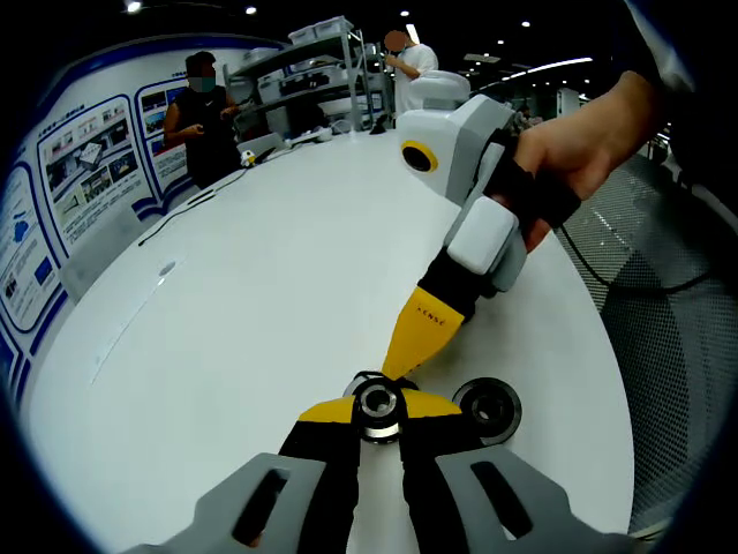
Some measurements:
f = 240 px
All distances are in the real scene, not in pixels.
distance from the spot at x=512, y=329 to the spot at x=193, y=269 is roughly 40.8 centimeters
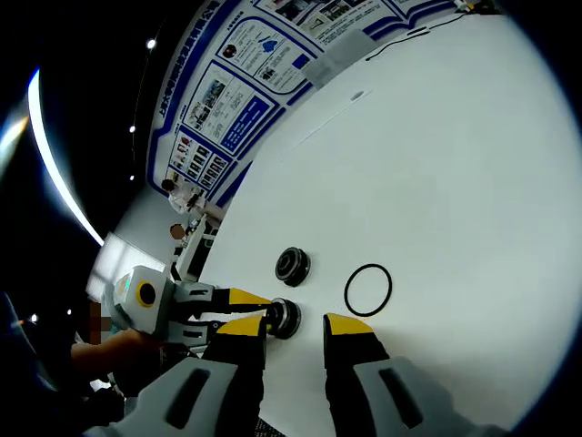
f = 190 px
distance from the spot at x=372, y=259 to the spot at x=386, y=113 is roughly 24.1 centimeters
